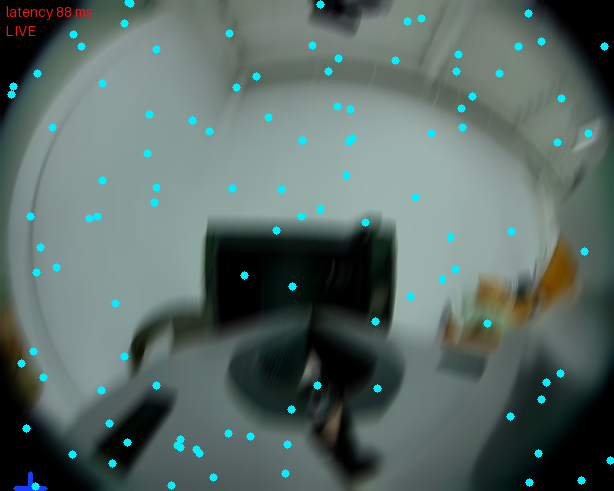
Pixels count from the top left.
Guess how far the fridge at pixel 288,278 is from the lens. 58.7 cm
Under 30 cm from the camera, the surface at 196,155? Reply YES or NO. NO
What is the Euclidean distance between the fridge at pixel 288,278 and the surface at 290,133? 96.6 cm
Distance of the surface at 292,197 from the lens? 84.1 cm
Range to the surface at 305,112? 88.6 cm
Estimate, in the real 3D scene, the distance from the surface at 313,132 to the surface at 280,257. 89.3 cm
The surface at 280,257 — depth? 59.4 cm
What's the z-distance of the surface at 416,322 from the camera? 78.2 cm
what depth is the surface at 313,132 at 87.0 cm
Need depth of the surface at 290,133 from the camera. 87.4 cm
